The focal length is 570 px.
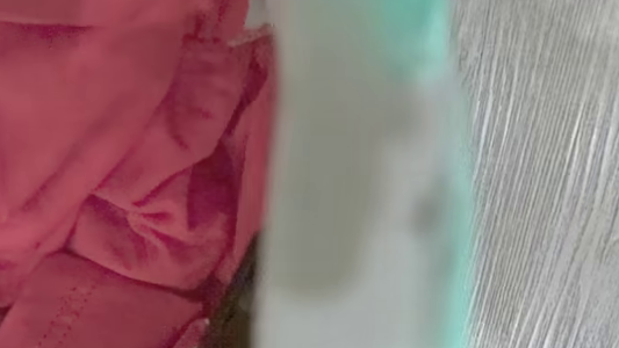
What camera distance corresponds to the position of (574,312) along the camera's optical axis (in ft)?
0.94

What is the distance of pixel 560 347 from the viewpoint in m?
0.29

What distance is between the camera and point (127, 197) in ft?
0.53

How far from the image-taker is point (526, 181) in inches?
10.76

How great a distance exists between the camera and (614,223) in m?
0.27

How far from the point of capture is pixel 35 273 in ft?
0.53

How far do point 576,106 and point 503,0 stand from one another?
0.06 m

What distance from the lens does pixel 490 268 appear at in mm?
288

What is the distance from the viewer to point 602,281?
28.1 centimetres

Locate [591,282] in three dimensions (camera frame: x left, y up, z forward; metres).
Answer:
(-0.140, -0.054, 0.282)

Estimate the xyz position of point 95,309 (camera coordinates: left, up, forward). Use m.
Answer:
(0.062, -0.039, 0.163)

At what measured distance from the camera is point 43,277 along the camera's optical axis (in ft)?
0.53

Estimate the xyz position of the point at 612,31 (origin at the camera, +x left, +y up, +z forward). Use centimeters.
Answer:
(-13.2, 6.2, 24.9)
